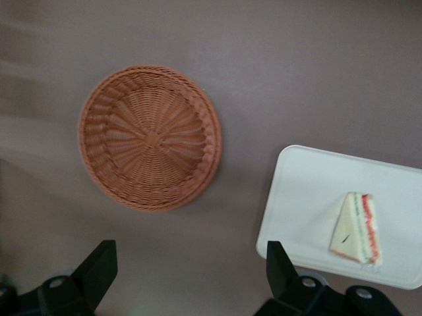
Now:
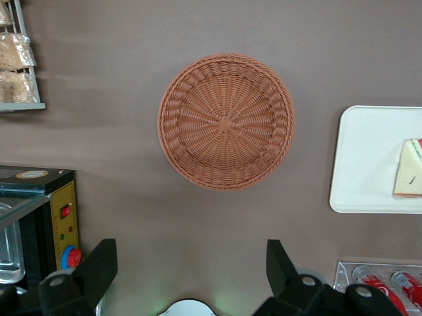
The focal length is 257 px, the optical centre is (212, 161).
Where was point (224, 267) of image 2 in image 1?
[136, 292]
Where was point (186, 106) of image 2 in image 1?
[116, 113]
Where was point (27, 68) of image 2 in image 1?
out of view
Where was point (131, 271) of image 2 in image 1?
[39, 276]
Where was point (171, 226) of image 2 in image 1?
[87, 236]
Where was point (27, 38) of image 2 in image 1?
out of view
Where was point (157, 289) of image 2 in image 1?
hidden
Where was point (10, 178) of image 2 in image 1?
out of view
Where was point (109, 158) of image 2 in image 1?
[34, 153]
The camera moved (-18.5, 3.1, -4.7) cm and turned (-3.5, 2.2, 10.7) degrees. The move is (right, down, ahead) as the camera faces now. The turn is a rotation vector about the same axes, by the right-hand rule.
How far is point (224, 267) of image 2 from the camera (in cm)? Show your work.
In image 1: (136, 292)
Lens distortion: small
Without the rotation = (136, 292) rotated by (3.5, -2.2, -10.7) degrees = (152, 286)
Disparity in x = 152 - 224 = -72 px
Pixels from centre = 152 - 212 = -60 px
Depth = (focal length · move right - pixels from centre · move ahead) / disparity = (257 · (-18.5) - (-60) · (-4.7)) / (-72) = (-4754.5 - 282) / (-72) = -5036.5 / (-72) = 70.0 cm
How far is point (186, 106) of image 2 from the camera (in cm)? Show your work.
In image 1: (116, 113)
Lens distortion: small
Without the rotation = (116, 113) rotated by (3.5, -2.2, -10.7) degrees = (94, 116)
Disparity in x = 94 - 186 = -92 px
Pixels from centre = 94 - 212 = -118 px
Depth = (focal length · move right - pixels from centre · move ahead) / disparity = (257 · (-18.5) - (-118) · (-4.7)) / (-92) = (-4754.5 - 554.6) / (-92) = -5309.1 / (-92) = 57.7 cm
